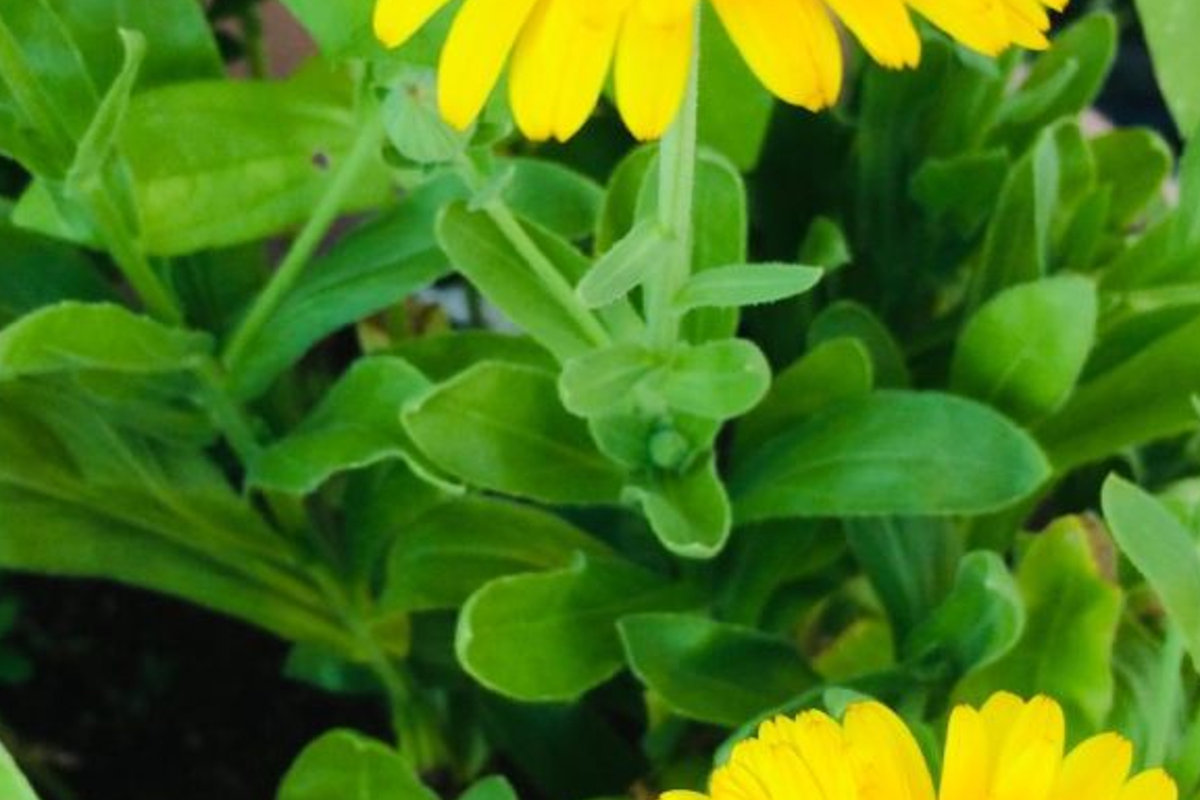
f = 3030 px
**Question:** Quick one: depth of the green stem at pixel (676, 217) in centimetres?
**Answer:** The depth is 28.3 cm.

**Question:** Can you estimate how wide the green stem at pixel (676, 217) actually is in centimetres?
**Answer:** 0.3 cm

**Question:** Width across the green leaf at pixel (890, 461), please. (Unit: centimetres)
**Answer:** 1.3 cm wide.

